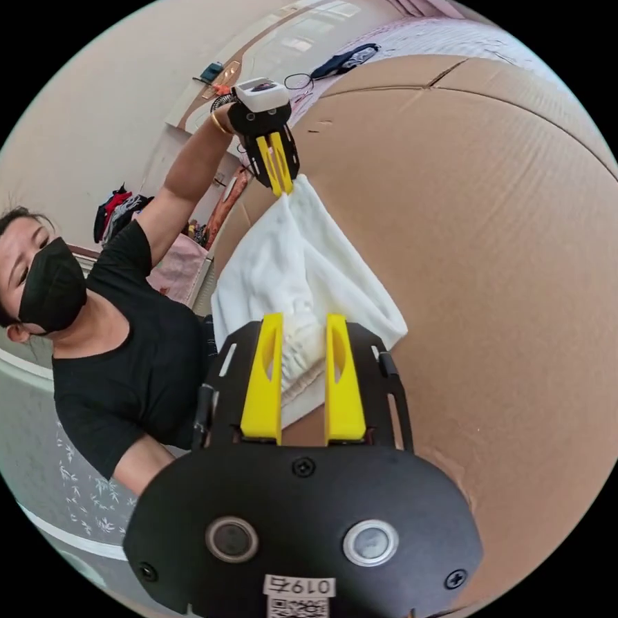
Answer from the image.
Depth of the spot at (x=408, y=389) from the viewer?
A) 12.8 cm
B) 21.5 cm
B
For this image, determine the depth of the spot at (x=305, y=385).
A) 25.9 cm
B) 45.8 cm
A
So how far away from us is the spot at (x=201, y=287) in this picture?
A) 162.0 cm
B) 97.4 cm
C) 35.2 cm
D) 58.5 cm
A
Tell me if the spot at (x=433, y=370) is beyond 9 cm from the camera.
A) Yes
B) No
A
From this vantage point, how far off is the spot at (x=444, y=204)?
A) 21.8 cm
B) 31.8 cm
A
